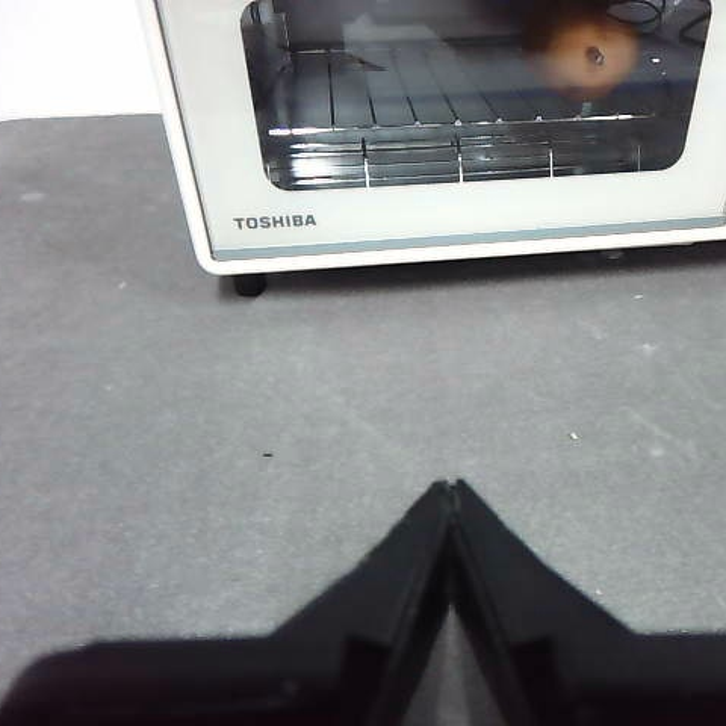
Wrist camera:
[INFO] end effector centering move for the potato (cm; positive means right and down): (6.8, -9.5)
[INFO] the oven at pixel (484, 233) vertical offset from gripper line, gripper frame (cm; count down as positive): -0.6
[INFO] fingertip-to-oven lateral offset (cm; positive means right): 1.9
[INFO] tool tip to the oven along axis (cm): 27.7
